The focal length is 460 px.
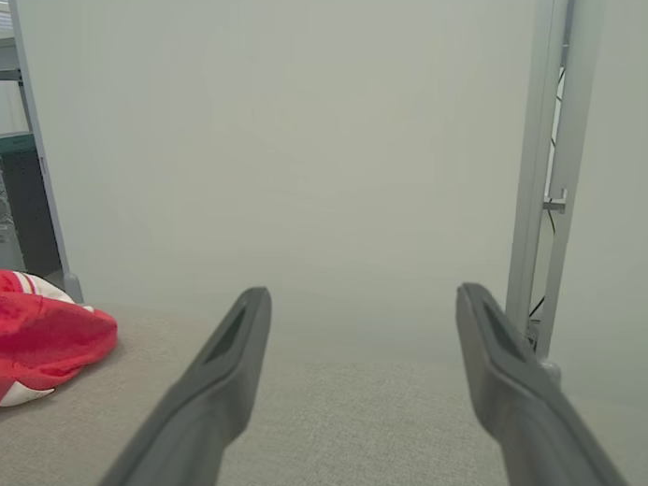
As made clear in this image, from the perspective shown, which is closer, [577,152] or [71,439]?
[71,439]

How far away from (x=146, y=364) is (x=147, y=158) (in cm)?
54.6

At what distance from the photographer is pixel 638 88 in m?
0.53

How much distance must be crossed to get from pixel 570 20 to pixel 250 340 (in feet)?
2.09

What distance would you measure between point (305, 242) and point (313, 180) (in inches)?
4.25

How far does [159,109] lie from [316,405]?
66.8 centimetres

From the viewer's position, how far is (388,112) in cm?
66.9

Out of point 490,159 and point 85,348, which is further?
point 490,159

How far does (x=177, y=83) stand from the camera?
0.82 metres

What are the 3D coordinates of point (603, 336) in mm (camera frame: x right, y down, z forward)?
(394, 133, 618)

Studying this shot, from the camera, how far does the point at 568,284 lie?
24.57 inches

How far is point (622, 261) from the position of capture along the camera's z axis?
584mm

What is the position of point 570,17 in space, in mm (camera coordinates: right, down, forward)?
(305, -280, 555)

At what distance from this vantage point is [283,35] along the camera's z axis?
2.330 feet

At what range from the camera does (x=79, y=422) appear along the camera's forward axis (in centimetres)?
36.5

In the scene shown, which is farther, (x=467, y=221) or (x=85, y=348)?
(x=467, y=221)

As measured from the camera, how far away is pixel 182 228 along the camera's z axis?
2.963 ft

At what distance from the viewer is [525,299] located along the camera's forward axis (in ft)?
2.15

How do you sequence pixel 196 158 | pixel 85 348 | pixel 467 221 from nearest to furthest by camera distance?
1. pixel 85 348
2. pixel 467 221
3. pixel 196 158

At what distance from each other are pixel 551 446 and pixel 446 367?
15.88 inches

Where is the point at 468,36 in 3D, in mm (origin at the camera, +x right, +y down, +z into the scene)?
(188, -270, 598)

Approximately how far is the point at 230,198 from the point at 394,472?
620 millimetres

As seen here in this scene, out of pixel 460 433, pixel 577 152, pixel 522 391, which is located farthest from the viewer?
pixel 577 152
